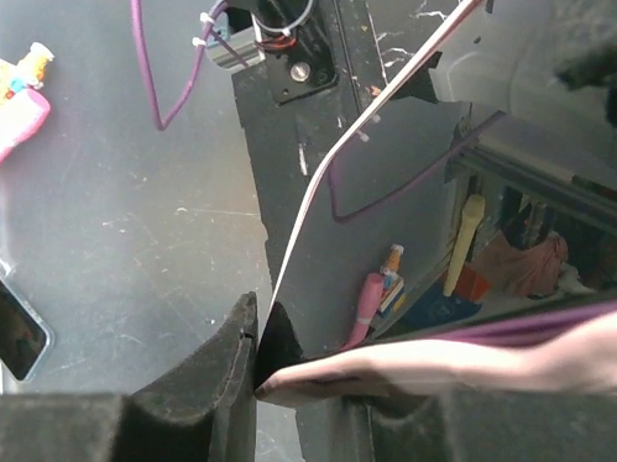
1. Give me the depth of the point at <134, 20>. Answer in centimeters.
That's 59.0cm.
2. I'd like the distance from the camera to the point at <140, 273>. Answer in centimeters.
Maybe 53.2cm.
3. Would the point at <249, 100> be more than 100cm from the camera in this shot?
no
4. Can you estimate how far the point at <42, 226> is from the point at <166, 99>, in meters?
Just about 0.229m.
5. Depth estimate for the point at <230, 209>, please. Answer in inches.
About 19.7in.
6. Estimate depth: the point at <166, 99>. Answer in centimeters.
Close to 55.4cm.
